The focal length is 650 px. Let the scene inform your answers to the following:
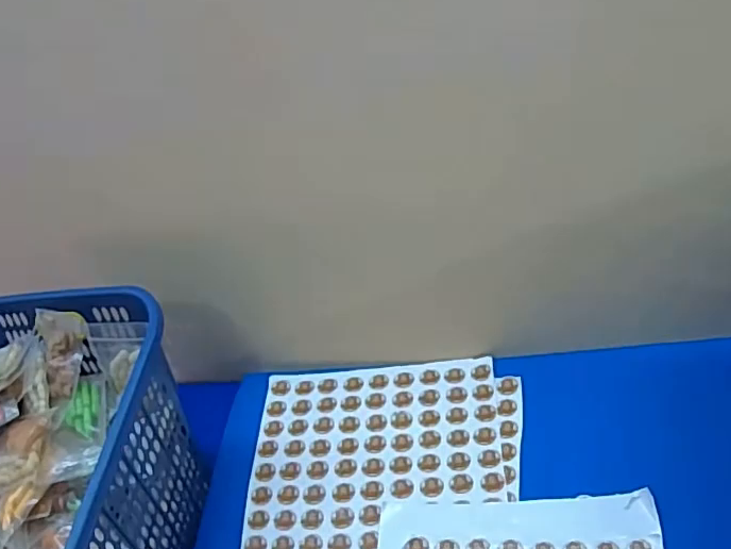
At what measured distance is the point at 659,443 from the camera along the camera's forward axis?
2.553ft

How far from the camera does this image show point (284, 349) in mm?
1008

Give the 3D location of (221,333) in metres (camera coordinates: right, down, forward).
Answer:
(-0.229, 0.090, 1.016)

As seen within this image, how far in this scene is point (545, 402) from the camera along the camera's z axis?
881 mm

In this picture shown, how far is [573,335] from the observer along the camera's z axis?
873 mm

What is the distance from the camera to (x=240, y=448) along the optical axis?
0.936 metres

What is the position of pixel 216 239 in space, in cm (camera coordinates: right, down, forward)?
(-21.2, -5.1, 91.1)

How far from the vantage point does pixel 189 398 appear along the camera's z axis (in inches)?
43.33

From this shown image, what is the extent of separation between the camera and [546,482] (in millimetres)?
789

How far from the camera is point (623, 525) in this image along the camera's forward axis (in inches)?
28.01

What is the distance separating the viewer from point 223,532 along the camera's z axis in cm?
81.8

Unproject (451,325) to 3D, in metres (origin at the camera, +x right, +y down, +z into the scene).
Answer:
(0.118, 0.070, 0.885)
